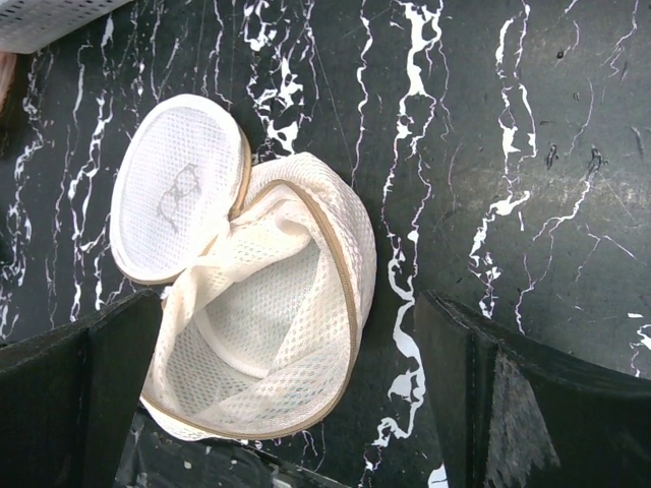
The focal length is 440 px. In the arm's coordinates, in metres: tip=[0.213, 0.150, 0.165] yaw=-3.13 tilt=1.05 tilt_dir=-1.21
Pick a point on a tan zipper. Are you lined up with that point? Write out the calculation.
Tan zipper: at (327, 229)
Where the gripper would land if it went straight down: (356, 293)
Error right in the picture ~ -0.021 m
Error up in the picture ~ 0.031 m
Picture right, in the arm's axes = (cos(yaw), sin(yaw)) = (cos(-3.13), sin(-3.13)) = (-1.000, -0.012)
Picture up, in the arm's axes = (-sin(yaw), cos(yaw)) = (0.012, -1.000)
Move = error right * picture right + error up * picture up = -0.021 * (-1.000, -0.012) + 0.031 * (0.012, -1.000) = (0.021, -0.031) m
New position = tip + move = (0.213, 0.150) + (0.021, -0.031) = (0.234, 0.119) m
Length of the move = sqrt(0.021**2 + (-0.031)**2) = 0.037 m
Lined up (within 0.02 m)? 0.037 >= 0.02, so no
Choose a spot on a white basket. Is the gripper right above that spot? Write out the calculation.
White basket: at (12, 25)
Where the gripper would land if it went straight down: (356, 293)
Error right in the picture ~ -0.357 m
Error up in the picture ~ 0.246 m
Picture right, in the arm's axes = (cos(yaw), sin(yaw)) = (cos(-3.13), sin(-3.13)) = (-1.000, -0.012)
Picture up, in the arm's axes = (-sin(yaw), cos(yaw)) = (0.012, -1.000)
Move = error right * picture right + error up * picture up = -0.357 * (-1.000, -0.012) + 0.246 * (0.012, -1.000) = (0.360, -0.242) m
New position = tip + move = (0.213, 0.150) + (0.360, -0.242) = (0.573, -0.092) m
Length of the move = sqrt(0.360**2 + (-0.242)**2) = 0.434 m
Lined up (within 0.02 m)? 0.434 >= 0.02, so no
